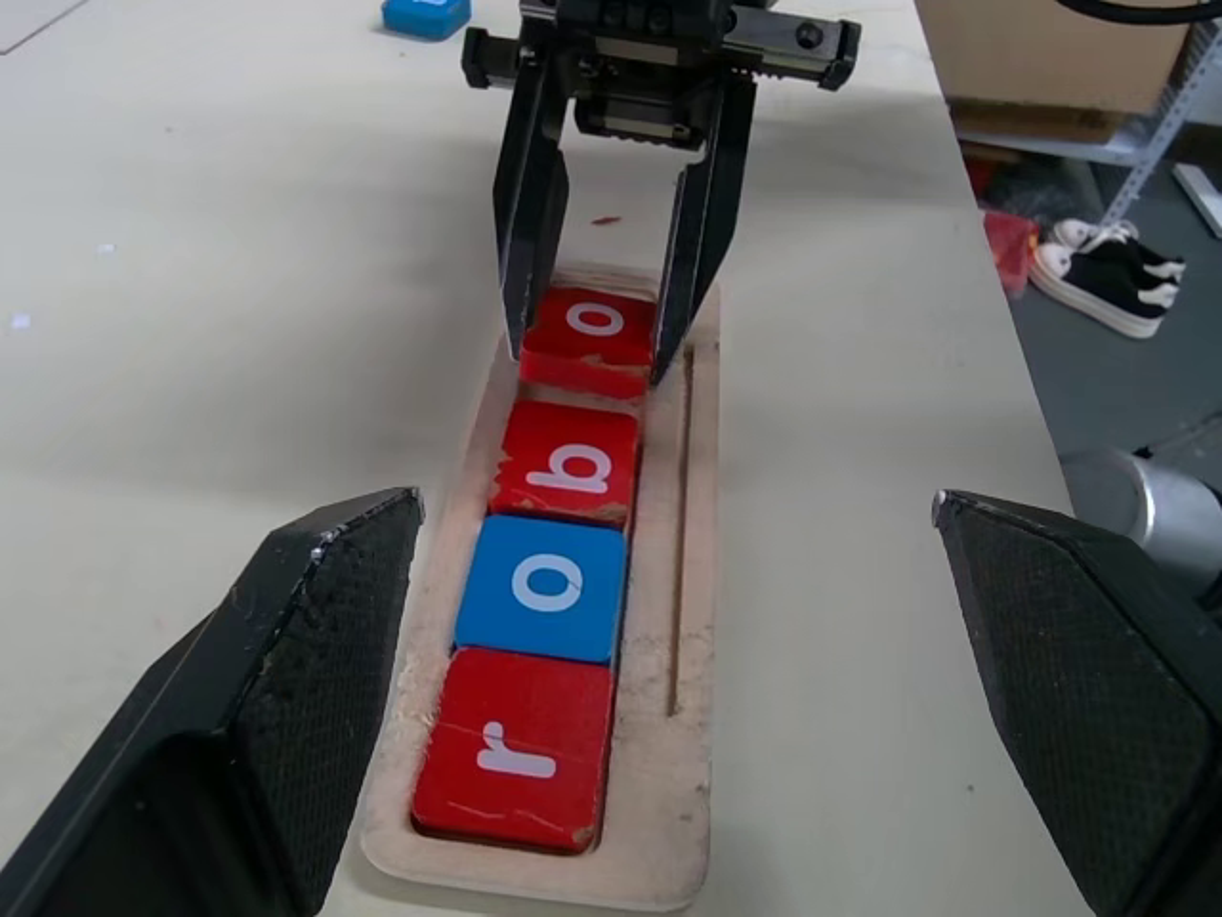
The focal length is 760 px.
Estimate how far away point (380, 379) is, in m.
0.202
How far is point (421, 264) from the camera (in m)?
0.233
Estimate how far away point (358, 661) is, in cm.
8.0
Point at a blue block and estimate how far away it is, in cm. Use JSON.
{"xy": [545, 581], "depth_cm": 15.6}
